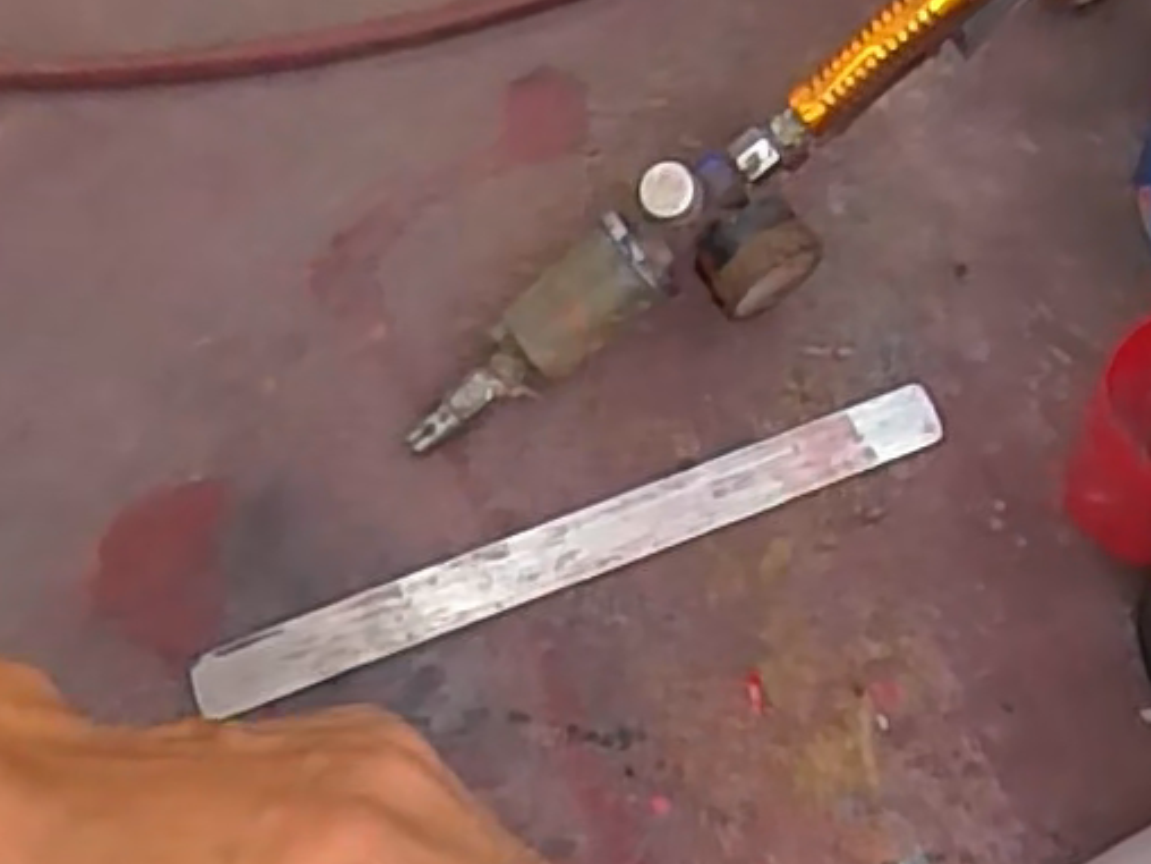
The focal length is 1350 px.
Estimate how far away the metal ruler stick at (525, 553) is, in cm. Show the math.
Opposite edges: (191, 693), (935, 408)
Real size ≈ 28.9 cm
Size in the image = √((935 − 191)² + (693 − 408)²) = 797 px
Distance = focal length × real size / size in the image = 1350 × 28.9 / 797 = 49.0 cm
